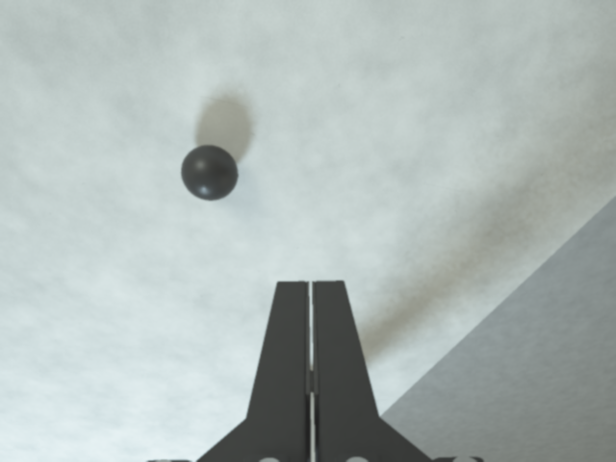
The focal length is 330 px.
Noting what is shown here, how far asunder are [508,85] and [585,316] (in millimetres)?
1963

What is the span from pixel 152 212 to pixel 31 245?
0.398ft

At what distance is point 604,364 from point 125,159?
261.0cm

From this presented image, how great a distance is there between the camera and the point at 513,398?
83.40 inches

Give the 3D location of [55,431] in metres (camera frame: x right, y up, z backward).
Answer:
(-0.380, -0.302, -0.502)

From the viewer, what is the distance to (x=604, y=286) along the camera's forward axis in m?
1.537

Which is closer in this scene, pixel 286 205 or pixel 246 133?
pixel 246 133

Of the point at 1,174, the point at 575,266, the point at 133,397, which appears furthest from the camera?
the point at 575,266

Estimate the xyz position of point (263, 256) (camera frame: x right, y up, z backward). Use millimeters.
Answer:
(-42, -24, -313)

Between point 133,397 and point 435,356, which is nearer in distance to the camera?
point 435,356

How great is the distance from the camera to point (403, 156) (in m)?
0.258

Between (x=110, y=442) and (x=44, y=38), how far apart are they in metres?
0.574

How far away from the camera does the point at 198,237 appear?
0.298m

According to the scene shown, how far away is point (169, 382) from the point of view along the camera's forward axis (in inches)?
17.05

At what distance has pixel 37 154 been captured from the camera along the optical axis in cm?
25.0

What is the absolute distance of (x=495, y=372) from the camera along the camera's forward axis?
76.04 inches

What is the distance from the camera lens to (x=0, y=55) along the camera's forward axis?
21.1cm

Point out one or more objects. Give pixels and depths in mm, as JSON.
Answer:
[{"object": "ball", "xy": [209, 172], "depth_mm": 221}]
